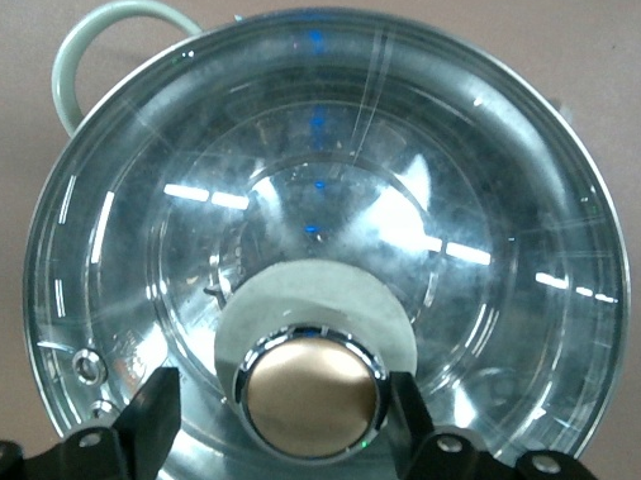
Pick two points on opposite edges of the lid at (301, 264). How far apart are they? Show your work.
Actual span ≈ 23.3 cm
Opposite edges: (25, 264), (626, 264)
Span in pixels = 626 - 25 = 601 px
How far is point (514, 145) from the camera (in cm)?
19.5
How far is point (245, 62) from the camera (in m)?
0.189
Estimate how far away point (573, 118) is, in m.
0.313
